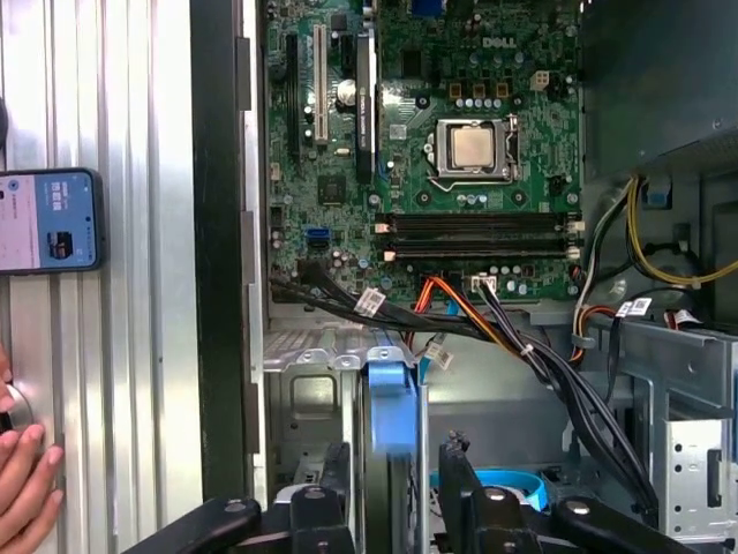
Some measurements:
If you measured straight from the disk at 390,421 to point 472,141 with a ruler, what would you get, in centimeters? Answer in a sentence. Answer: The actual distance between the disk at 390,421 and point 472,141 is close to 23.2cm.
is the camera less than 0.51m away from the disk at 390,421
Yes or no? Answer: Yes
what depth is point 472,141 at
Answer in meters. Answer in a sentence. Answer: Point 472,141 has a depth from the camera of 0.353m.
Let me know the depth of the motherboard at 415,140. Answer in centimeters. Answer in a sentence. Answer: The distance between the lens and the motherboard at 415,140 is 35.5cm.
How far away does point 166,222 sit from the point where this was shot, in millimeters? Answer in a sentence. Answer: Point 166,222 is at a depth of 364mm.
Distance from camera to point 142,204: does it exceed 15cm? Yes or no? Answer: Yes
